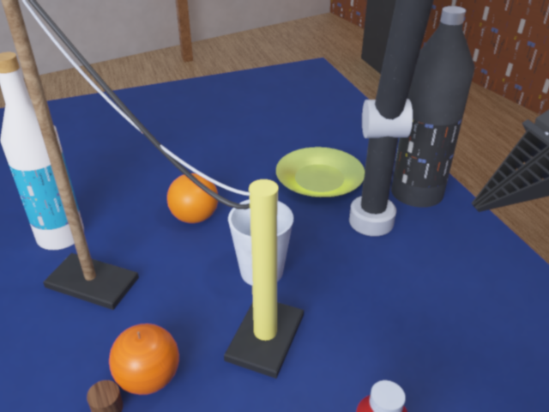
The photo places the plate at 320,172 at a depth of 39.0 inches.
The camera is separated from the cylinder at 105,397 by 23.3 inches.
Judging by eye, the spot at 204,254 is 32.4 inches from the camera.
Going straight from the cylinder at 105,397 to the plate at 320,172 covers 21.9 inches.
